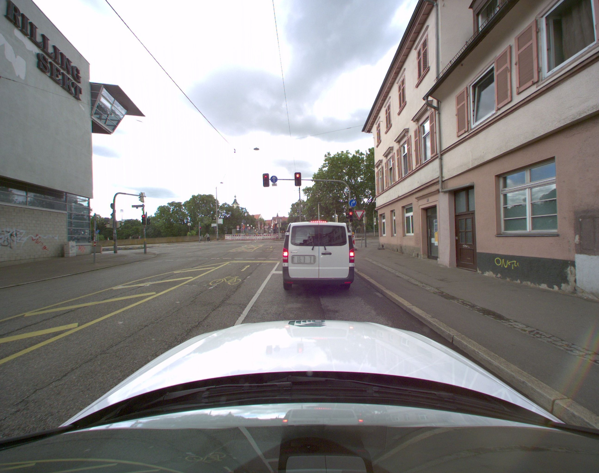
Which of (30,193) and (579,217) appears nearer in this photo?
(579,217)

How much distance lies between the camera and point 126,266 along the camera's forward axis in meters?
12.1

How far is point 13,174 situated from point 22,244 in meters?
4.31

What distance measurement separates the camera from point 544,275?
18.0ft

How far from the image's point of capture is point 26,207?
1384 centimetres

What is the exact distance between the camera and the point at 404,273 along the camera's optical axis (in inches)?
321

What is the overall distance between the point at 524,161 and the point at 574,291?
330cm

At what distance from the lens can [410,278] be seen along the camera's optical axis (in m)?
7.27

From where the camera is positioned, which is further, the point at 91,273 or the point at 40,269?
the point at 40,269

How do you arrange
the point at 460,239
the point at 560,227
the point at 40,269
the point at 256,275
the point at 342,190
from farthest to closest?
1. the point at 342,190
2. the point at 40,269
3. the point at 460,239
4. the point at 256,275
5. the point at 560,227

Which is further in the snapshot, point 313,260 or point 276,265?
point 276,265

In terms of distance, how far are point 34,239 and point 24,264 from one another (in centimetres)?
200

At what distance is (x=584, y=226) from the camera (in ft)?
15.4

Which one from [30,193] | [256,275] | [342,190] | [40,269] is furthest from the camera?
[342,190]

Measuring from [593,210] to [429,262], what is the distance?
5719 millimetres

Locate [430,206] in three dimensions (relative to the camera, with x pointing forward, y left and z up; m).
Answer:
(10.46, -5.92, 1.34)

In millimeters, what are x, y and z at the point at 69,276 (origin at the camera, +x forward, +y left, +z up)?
(9921, 10355, -1789)

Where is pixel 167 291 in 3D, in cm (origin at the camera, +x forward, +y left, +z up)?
(615, 374, -153)

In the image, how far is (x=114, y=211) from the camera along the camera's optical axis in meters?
21.1

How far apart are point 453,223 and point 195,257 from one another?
48.0ft

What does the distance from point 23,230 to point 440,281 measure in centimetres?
2232

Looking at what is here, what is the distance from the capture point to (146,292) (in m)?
6.04

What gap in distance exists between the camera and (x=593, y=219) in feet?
14.9
